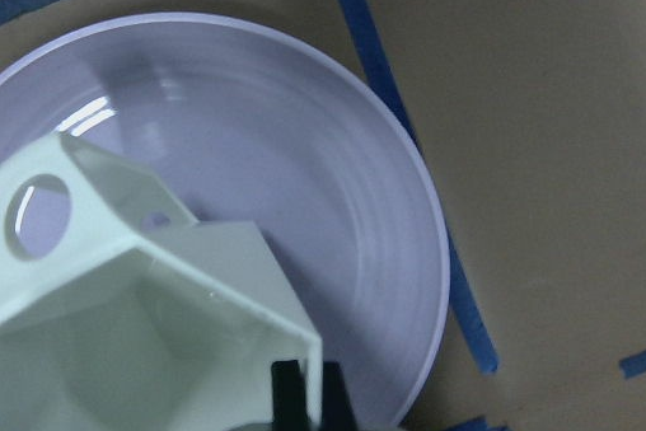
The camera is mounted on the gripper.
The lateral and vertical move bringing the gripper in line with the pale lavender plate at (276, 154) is 9 millimetres left and 60 millimetres up.
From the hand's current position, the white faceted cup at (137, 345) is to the left.
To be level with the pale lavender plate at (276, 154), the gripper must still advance 77 millimetres.
